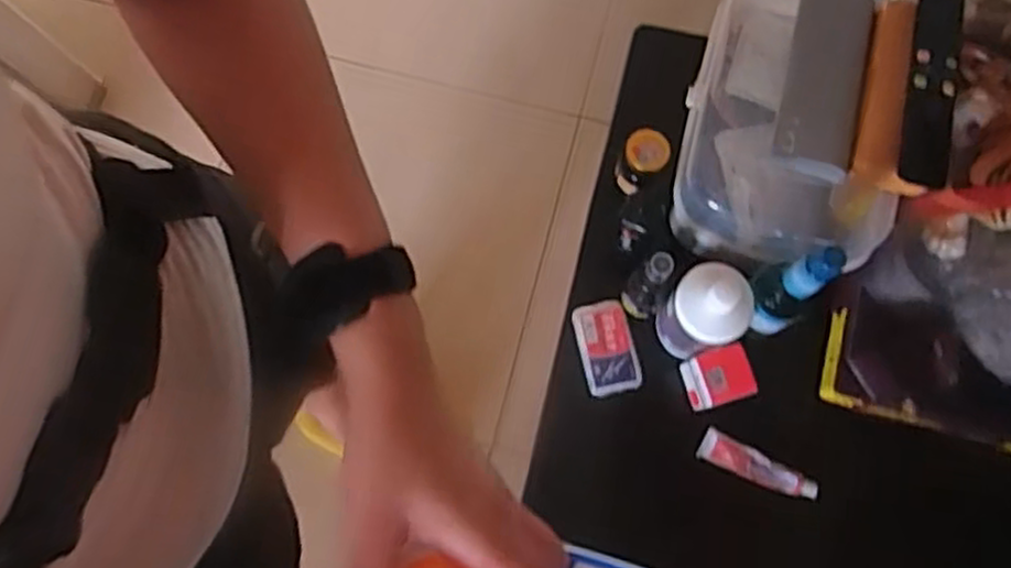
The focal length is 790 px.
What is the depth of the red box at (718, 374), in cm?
68.8
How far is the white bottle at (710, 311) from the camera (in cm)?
66.1
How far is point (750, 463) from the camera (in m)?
0.696
